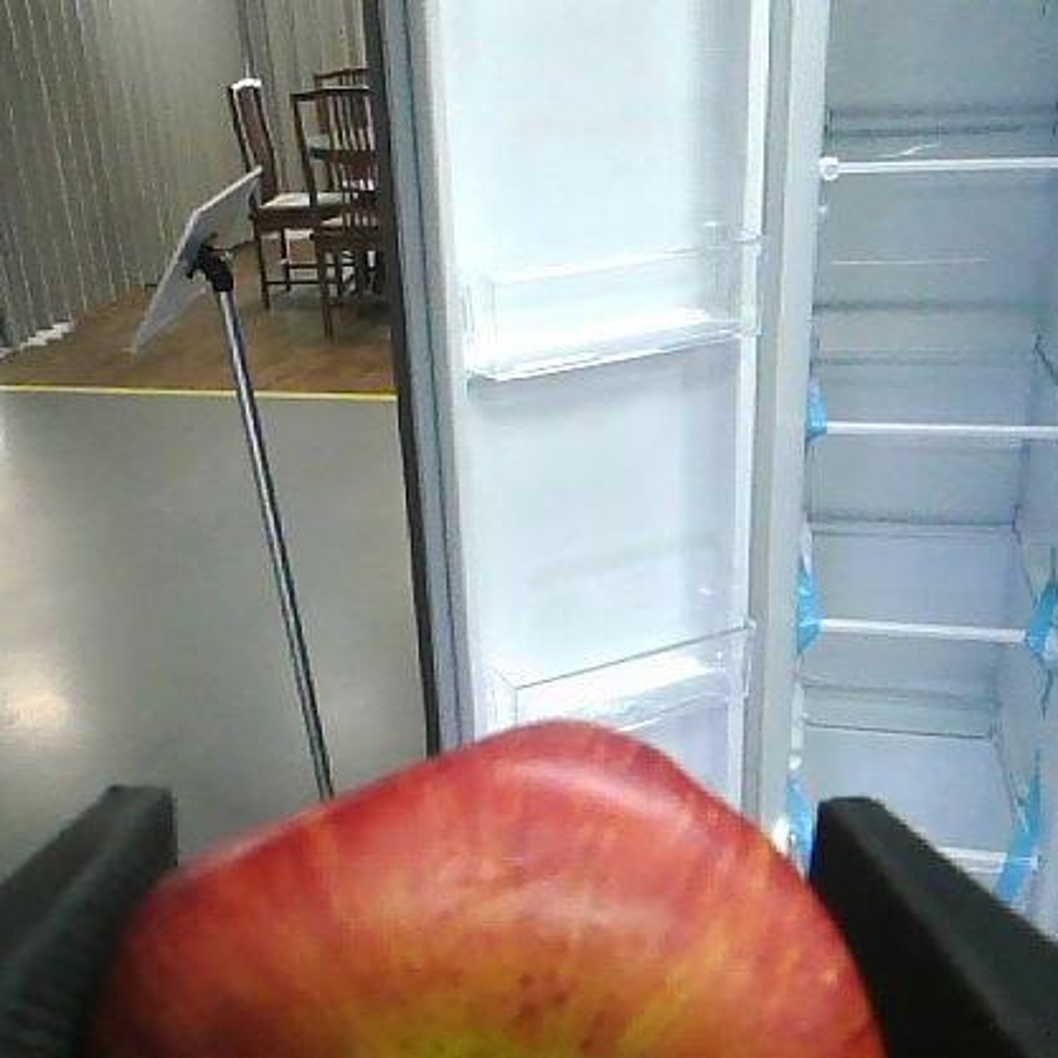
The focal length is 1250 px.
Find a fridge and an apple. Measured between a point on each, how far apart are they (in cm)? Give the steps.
Fridge: pixel (792, 285), depth ≈ 122.1 cm
Apple: pixel (516, 978), depth ≈ 8.7 cm
Offset in the image plane ≈ 41.5 cm
Depth offset = 122.1 - 8.7 = 113.4 cm
Straight-line distance = sqrt(offset in the image plane^2 + depth offset^2) = sqrt(41.5^2 + 113.4^2) = 120.8 cm
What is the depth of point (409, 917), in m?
0.089
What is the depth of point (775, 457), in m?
1.269
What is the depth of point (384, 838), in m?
0.093
